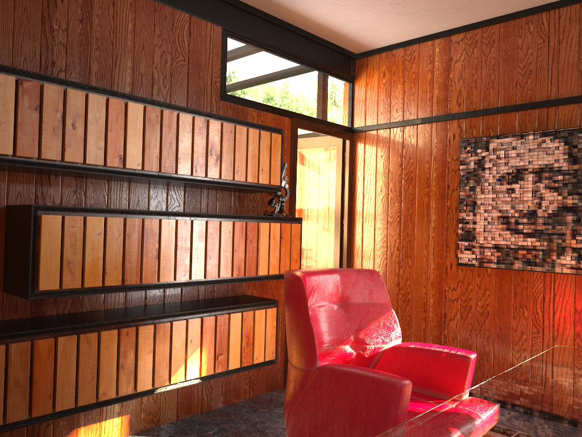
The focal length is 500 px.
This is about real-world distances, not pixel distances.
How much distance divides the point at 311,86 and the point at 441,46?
975mm

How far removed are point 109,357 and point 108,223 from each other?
0.60 m

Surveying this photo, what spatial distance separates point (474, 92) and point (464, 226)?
0.93m

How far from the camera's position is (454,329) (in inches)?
138

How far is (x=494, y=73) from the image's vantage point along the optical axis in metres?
3.38

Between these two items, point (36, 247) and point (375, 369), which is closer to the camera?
point (36, 247)

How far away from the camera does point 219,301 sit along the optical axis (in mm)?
2969

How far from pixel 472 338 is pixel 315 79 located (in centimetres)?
218

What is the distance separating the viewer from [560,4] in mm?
3089

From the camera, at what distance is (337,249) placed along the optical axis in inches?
164

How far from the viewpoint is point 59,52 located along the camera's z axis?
7.96 feet

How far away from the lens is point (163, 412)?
2.87 meters

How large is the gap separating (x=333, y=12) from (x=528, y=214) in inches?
71.4

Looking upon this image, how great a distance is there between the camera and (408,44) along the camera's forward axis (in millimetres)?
3808

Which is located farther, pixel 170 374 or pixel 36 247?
pixel 170 374

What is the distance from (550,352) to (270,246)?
5.13 feet

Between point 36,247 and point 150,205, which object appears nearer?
point 36,247

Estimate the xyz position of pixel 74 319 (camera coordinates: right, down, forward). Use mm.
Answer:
(-994, 463, 2316)

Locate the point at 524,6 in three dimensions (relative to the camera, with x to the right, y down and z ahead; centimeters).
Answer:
(148, -134, 319)

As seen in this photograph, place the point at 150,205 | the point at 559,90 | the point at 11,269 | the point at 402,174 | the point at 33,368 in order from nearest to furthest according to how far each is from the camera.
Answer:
the point at 33,368 < the point at 11,269 < the point at 150,205 < the point at 559,90 < the point at 402,174

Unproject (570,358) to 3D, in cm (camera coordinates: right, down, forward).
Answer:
(114, 57, 206)

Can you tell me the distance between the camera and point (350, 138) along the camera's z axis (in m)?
4.12

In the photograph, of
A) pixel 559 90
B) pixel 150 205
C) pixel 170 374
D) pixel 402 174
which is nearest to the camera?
pixel 170 374
